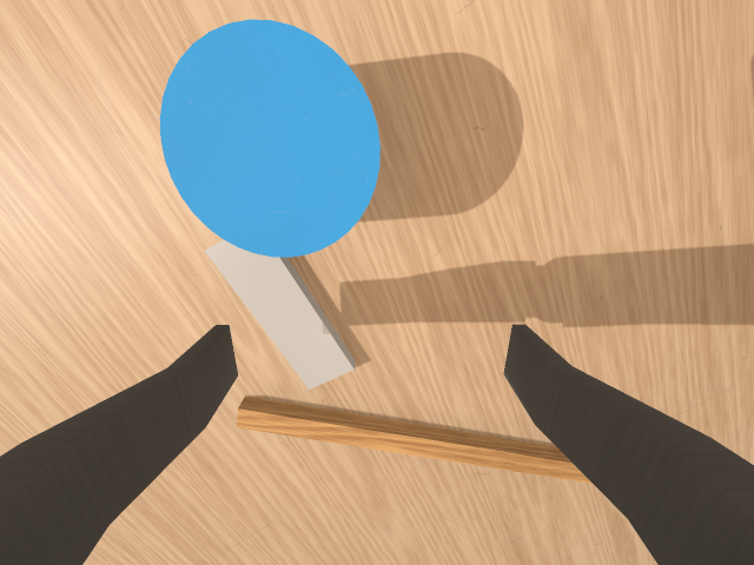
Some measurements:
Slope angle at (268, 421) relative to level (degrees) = 0°
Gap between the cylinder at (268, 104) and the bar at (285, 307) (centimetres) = 0.5 cm
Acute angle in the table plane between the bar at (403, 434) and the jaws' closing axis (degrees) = 11°
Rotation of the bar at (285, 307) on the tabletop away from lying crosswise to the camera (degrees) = 62°
